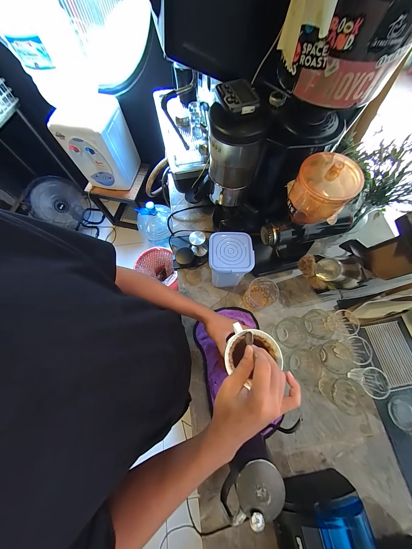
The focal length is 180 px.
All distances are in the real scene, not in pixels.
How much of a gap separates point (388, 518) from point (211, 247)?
2.474 feet

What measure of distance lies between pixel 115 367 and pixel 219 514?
1.700ft

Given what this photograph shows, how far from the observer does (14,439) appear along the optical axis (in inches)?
5.03

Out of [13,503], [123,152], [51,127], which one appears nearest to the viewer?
[13,503]

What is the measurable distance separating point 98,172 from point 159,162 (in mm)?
734

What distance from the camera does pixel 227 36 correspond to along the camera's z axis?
15.18 inches

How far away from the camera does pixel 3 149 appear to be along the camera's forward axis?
1.349 meters

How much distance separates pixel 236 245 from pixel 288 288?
284mm

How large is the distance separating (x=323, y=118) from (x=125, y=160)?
1.231 metres

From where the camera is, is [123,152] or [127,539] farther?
[123,152]

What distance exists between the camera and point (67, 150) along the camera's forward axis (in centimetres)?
104.8

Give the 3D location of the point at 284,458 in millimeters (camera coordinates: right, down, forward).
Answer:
(196, 459, 459)

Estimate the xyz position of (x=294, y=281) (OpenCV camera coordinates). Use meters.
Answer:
(0.296, 0.022, 0.607)

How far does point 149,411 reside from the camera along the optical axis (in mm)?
242

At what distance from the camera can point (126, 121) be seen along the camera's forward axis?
1129mm

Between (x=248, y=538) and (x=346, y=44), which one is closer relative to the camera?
(x=346, y=44)

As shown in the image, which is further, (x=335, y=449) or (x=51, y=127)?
(x=51, y=127)

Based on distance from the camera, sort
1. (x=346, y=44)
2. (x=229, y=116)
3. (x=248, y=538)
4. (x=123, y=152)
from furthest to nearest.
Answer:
(x=123, y=152) → (x=248, y=538) → (x=229, y=116) → (x=346, y=44)

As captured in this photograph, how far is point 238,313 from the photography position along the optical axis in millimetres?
566

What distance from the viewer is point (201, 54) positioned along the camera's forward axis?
1.044 feet

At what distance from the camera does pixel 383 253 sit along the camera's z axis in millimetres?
513

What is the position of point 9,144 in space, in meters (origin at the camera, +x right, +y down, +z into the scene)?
(-1.459, -0.970, 1.353)

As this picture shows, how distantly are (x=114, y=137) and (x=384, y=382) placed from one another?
5.050ft
